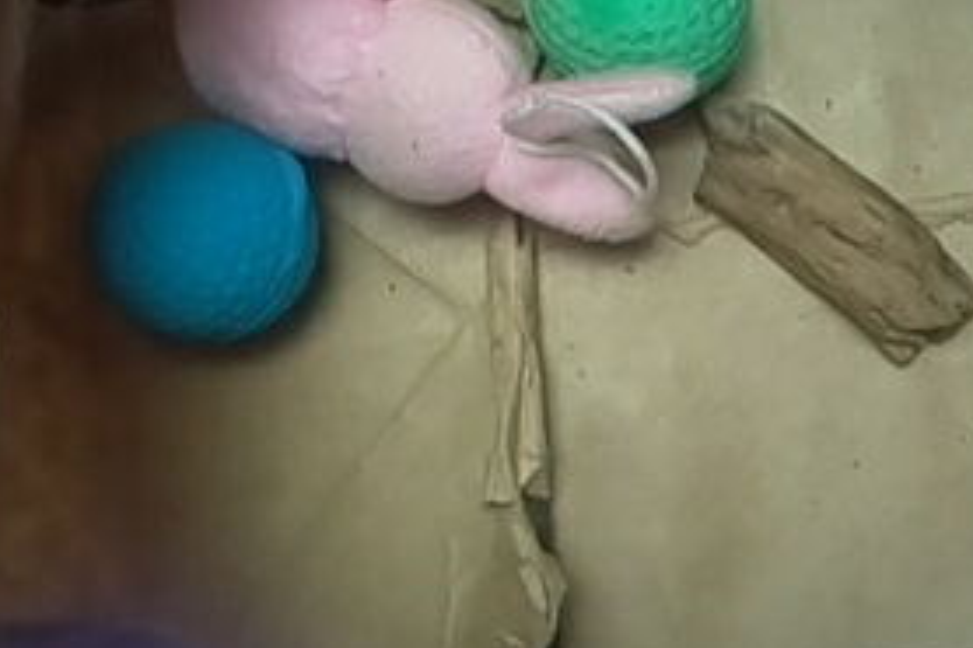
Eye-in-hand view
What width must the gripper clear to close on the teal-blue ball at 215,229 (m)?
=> approx. 0.039m
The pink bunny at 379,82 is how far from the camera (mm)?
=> approx. 192mm
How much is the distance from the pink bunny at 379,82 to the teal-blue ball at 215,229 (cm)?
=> approx. 3.9cm
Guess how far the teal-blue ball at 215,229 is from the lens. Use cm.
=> approx. 19.9cm
